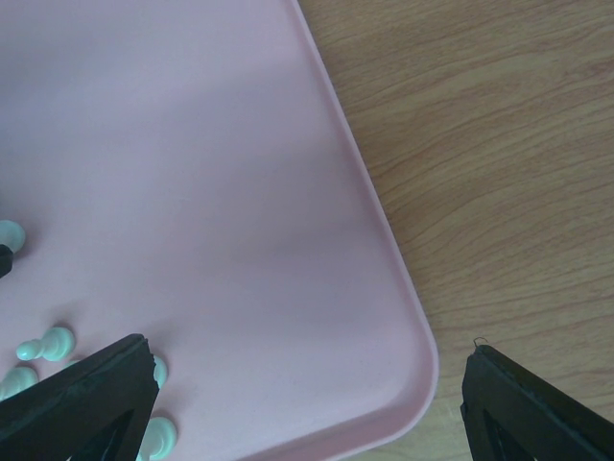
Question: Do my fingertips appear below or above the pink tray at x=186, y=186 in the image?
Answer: below

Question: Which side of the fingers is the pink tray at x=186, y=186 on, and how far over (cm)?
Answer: left 6.4 cm

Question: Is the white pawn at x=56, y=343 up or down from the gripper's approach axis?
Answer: down

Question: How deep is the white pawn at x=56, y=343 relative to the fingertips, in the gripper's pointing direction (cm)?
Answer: 6.4 cm

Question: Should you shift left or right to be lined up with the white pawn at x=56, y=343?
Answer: left

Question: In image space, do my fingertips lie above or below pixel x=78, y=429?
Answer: above

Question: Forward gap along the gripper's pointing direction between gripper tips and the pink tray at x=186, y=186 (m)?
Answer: 0.108 m

